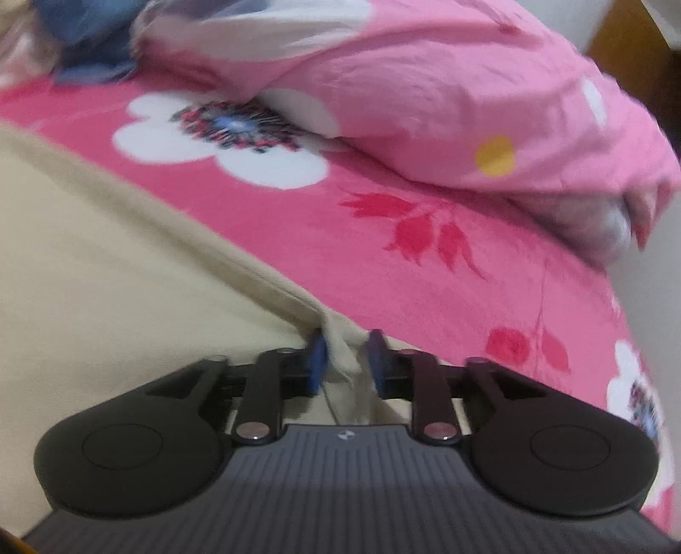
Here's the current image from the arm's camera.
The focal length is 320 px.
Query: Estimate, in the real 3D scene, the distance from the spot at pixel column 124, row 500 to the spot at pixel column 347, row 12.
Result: 34.9 cm
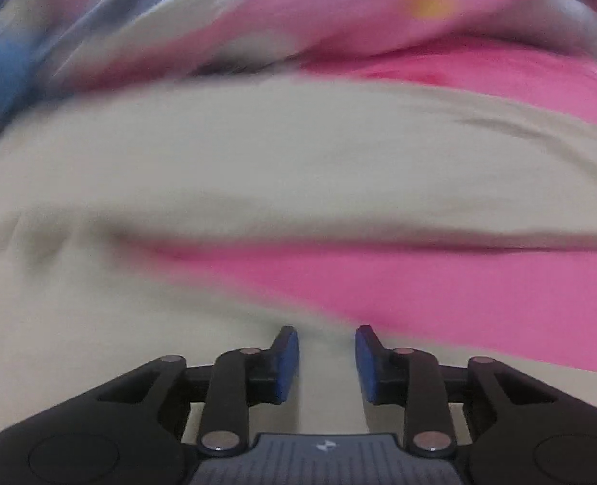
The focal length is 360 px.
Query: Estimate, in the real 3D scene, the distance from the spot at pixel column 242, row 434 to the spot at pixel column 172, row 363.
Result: 3.9 cm
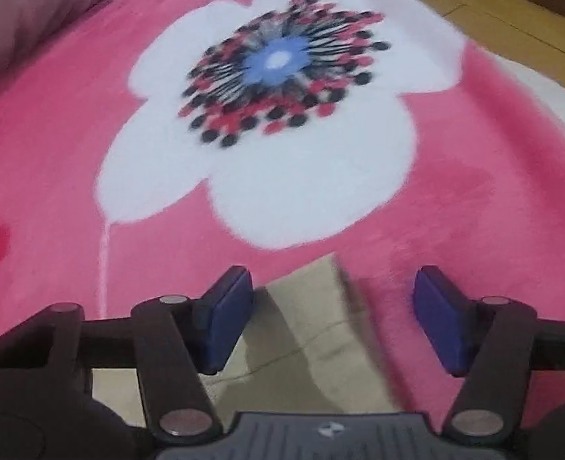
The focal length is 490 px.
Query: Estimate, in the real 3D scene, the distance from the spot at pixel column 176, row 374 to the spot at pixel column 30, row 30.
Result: 51.6 cm
